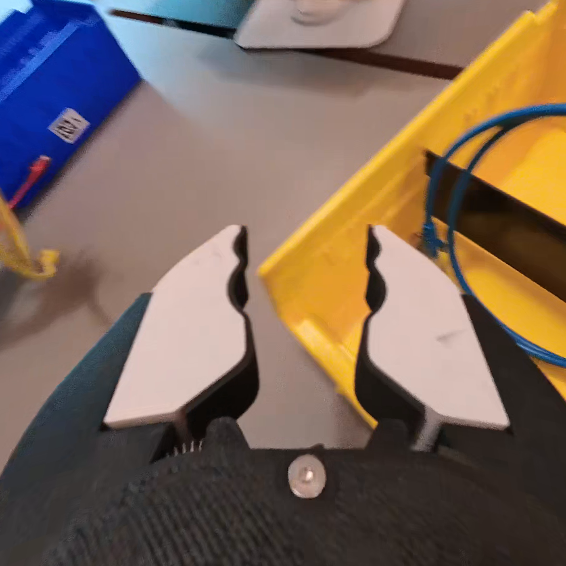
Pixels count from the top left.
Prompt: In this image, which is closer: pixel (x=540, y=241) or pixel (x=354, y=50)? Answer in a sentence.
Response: That would be pixel (x=540, y=241).

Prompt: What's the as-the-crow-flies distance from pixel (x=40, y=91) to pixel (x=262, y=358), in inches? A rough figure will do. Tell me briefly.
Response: Just about 17 inches.

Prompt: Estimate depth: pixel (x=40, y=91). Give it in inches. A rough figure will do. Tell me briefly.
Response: Looks like 16 inches.

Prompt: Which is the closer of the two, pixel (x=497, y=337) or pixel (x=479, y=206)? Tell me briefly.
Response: pixel (x=497, y=337)

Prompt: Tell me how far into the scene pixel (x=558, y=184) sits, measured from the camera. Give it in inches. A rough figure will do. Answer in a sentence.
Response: It's roughly 9 inches from the lens.

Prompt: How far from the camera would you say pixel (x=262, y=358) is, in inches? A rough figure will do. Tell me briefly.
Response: Approximately 11 inches.

